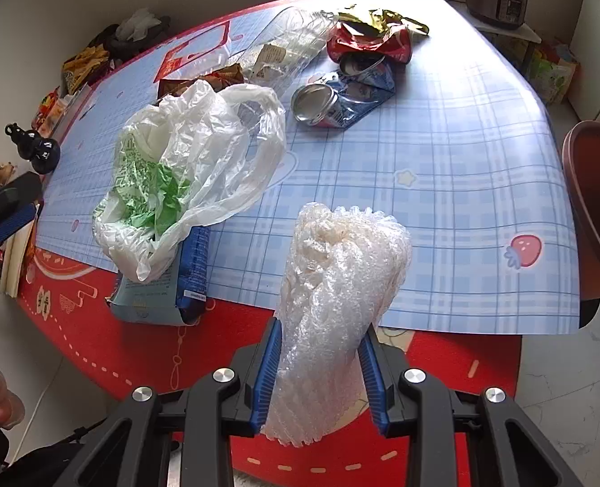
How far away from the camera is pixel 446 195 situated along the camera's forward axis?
205mm

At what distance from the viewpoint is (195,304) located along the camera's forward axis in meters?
0.222

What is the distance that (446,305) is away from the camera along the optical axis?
7.05 inches

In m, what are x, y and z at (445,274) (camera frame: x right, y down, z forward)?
(0.109, 0.023, 0.187)

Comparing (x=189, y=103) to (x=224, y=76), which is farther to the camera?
(x=224, y=76)

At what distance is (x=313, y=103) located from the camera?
0.871 ft

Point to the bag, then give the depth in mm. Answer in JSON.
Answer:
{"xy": [184, 169], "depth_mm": 184}

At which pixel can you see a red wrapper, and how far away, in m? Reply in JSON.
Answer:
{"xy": [374, 42], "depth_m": 0.245}

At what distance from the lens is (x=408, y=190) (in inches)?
8.67

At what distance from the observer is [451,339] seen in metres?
0.171

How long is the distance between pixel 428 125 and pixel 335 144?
0.317 ft

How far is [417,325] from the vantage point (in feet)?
0.601

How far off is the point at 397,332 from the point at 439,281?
0.163 feet

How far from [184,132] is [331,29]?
21.1cm

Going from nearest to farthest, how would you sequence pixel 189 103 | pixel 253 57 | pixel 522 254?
1. pixel 522 254
2. pixel 189 103
3. pixel 253 57

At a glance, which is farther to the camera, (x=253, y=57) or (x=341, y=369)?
(x=253, y=57)

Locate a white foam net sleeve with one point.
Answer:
(341,276)

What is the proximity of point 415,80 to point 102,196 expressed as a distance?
19.25 inches

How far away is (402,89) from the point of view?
10.28 inches

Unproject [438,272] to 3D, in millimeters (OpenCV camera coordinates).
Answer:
(104, 21, 190)
